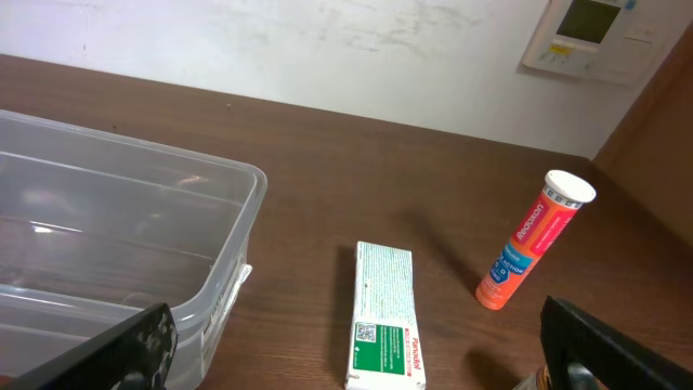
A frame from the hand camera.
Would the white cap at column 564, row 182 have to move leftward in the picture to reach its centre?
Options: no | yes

yes

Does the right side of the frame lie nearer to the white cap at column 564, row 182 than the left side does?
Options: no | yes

yes

